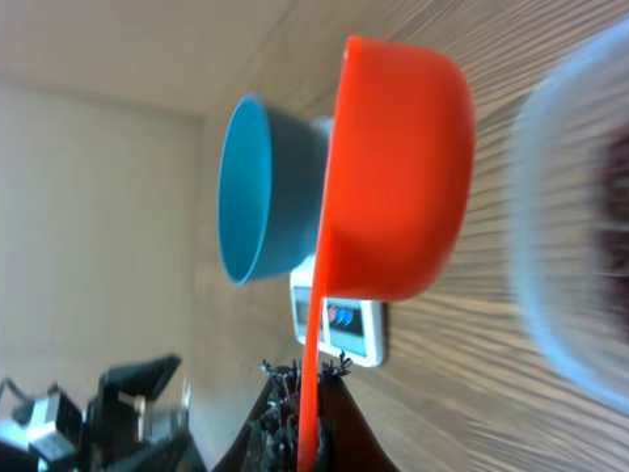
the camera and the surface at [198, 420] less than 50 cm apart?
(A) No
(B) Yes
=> A
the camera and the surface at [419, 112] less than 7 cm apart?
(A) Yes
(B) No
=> B
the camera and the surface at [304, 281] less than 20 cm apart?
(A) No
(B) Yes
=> A
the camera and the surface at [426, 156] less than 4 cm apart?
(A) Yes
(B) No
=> B
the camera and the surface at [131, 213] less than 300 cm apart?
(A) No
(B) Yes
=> B
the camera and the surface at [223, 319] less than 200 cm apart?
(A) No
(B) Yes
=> B
